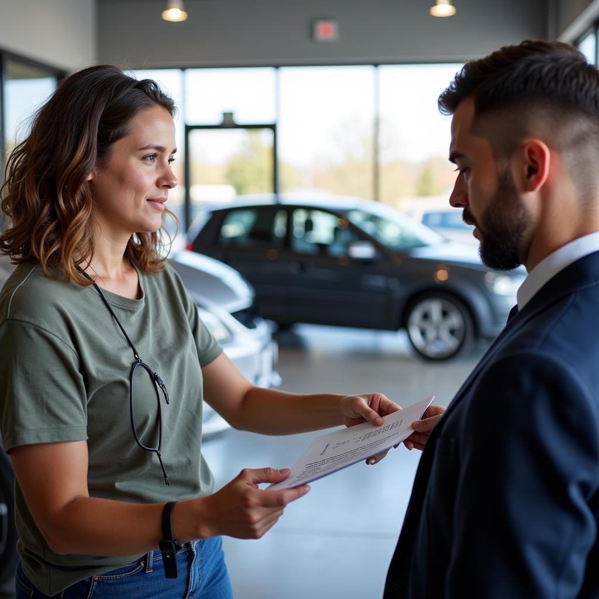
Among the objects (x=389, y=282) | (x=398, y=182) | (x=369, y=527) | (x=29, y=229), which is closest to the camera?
(x=29, y=229)

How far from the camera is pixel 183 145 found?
12195 mm

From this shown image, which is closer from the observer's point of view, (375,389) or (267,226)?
(375,389)

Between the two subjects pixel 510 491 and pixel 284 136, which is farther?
pixel 284 136

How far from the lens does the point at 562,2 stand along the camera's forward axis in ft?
33.0

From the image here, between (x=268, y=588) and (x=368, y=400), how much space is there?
1.60 metres

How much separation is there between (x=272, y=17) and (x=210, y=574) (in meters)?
11.0

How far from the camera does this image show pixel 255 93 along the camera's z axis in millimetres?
11914

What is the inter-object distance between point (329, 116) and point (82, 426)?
11.0m

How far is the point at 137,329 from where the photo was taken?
1.60m

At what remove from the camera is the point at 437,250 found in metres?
7.46

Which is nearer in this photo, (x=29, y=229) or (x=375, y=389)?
(x=29, y=229)

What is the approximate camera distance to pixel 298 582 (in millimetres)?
3076

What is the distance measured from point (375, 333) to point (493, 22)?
17.7 ft

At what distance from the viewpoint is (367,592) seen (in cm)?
300

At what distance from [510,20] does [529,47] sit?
10.9m

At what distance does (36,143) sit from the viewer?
1586 millimetres

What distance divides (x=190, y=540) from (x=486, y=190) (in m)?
0.77

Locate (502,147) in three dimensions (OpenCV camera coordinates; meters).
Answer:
(0.30, -0.22, 1.10)

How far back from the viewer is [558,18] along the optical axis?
1043cm

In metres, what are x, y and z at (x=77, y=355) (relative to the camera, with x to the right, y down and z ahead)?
(-0.43, 0.11, 1.42)

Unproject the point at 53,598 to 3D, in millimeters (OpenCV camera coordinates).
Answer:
(-491, 598, 1483)

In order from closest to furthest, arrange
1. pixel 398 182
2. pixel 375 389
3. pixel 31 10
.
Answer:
pixel 375 389
pixel 31 10
pixel 398 182
